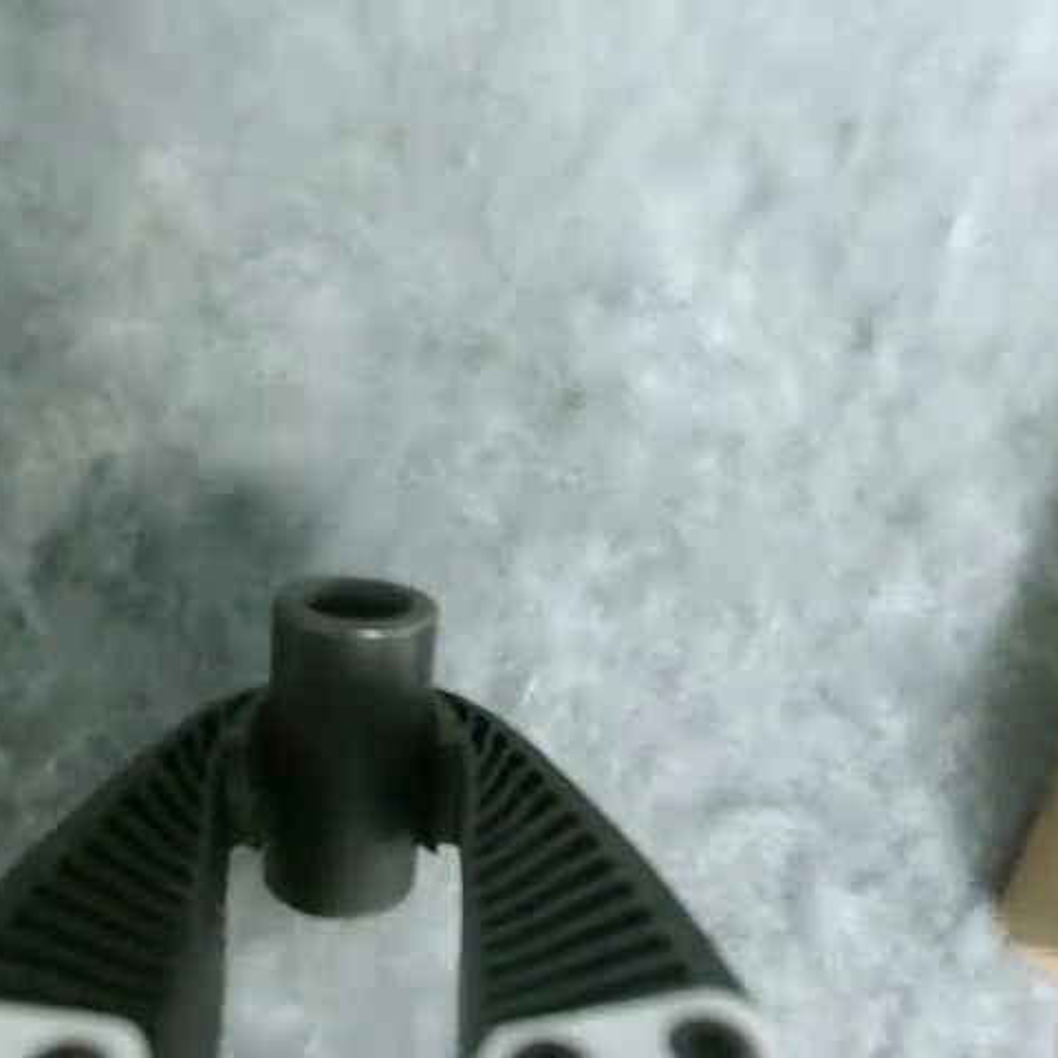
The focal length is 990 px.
The breadth of the dark sleeve @ (x=349, y=706) is about 2.4 cm.
The object referred to as the dark sleeve @ (x=349, y=706) is roughly 3.9 cm long.
In camera coordinates, the dark sleeve @ (x=349, y=706) has a depth of 10.7 cm.
